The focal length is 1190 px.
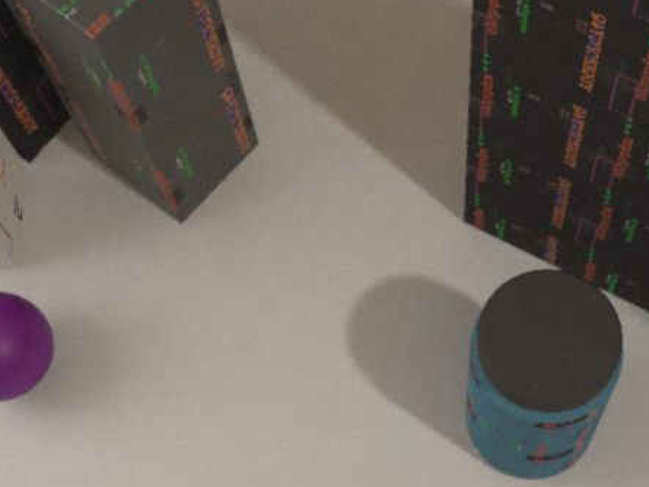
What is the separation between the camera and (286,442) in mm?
618

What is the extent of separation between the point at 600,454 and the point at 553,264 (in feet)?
0.35

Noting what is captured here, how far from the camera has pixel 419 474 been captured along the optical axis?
0.60m

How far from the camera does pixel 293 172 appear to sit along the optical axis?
68.2 centimetres

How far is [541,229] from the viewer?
61.3 centimetres

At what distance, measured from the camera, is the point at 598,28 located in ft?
1.45

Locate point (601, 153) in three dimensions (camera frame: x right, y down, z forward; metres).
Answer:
(0.121, -0.039, 0.517)

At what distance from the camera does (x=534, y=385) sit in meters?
0.48

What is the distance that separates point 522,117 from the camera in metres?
0.53

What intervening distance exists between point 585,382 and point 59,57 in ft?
0.95

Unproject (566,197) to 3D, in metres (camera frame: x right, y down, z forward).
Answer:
(0.116, -0.022, 0.569)

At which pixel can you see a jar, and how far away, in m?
[541,372], 0.486 m

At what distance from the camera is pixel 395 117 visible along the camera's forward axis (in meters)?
0.69
